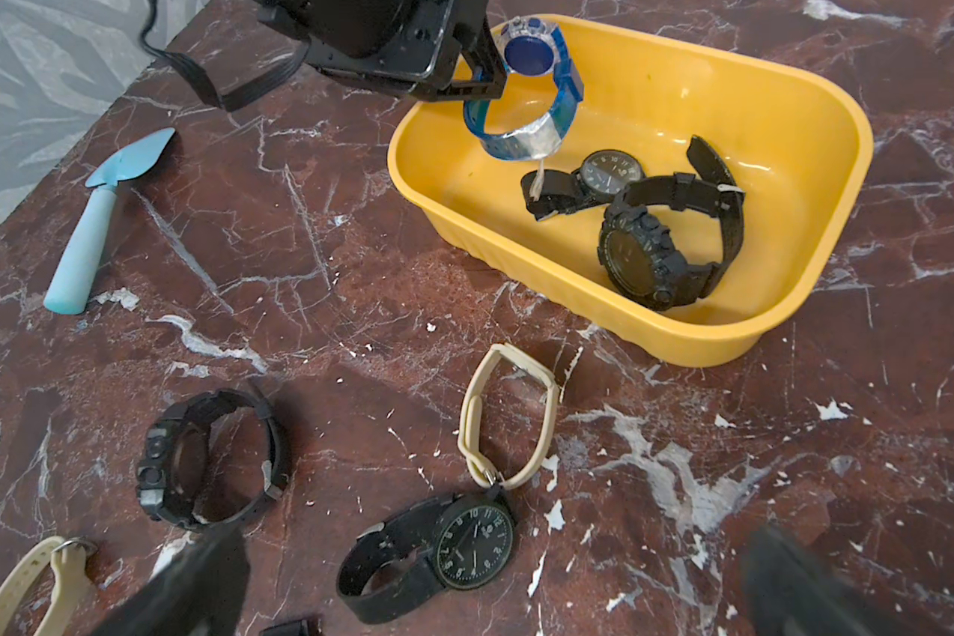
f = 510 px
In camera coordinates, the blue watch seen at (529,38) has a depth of 29.0 cm.
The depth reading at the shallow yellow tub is 28.9 cm.
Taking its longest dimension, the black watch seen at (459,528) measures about 9.0 cm.
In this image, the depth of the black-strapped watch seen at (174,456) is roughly 27.4 cm.
